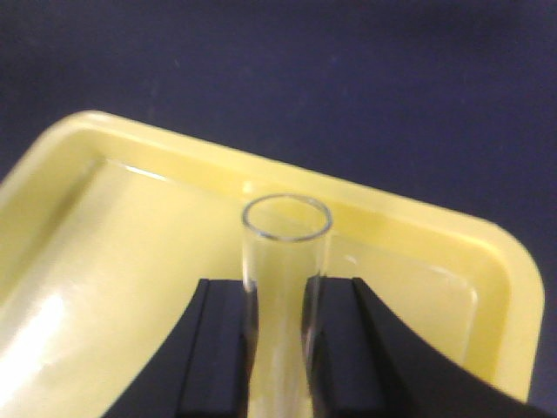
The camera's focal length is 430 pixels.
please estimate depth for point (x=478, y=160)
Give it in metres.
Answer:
About 0.272 m.
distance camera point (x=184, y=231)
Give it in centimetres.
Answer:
28.7 cm.
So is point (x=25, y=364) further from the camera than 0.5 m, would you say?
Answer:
no
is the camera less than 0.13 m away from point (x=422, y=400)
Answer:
yes
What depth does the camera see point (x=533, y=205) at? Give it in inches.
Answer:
It's 9.9 in away.
